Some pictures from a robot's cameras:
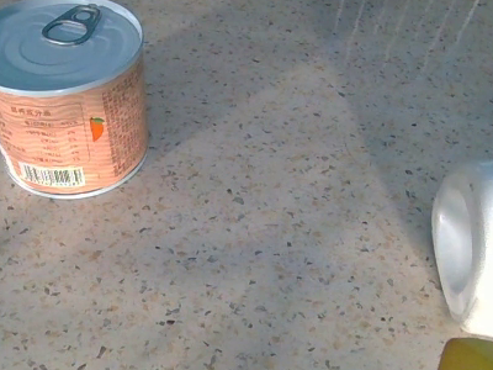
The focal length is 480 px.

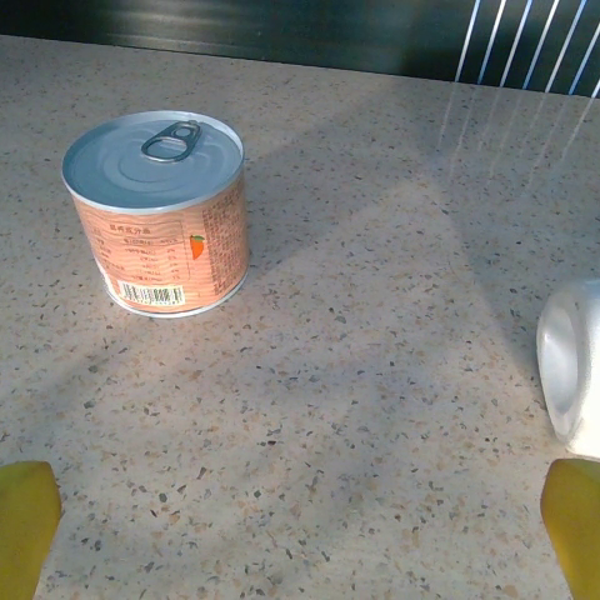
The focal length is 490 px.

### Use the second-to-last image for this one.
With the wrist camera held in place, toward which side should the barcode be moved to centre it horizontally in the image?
Right

